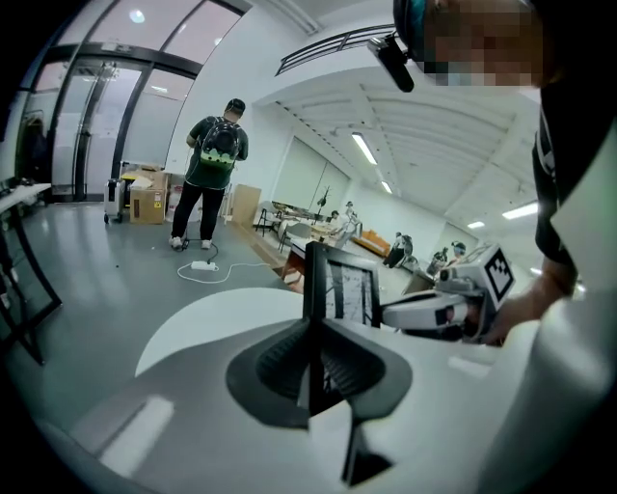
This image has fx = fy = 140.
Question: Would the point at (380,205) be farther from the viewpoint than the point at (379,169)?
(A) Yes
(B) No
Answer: A

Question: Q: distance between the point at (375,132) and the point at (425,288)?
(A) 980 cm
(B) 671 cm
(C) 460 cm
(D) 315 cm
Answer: D

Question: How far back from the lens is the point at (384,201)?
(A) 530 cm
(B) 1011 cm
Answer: A

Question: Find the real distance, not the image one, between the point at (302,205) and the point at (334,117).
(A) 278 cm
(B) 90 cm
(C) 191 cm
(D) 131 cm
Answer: A

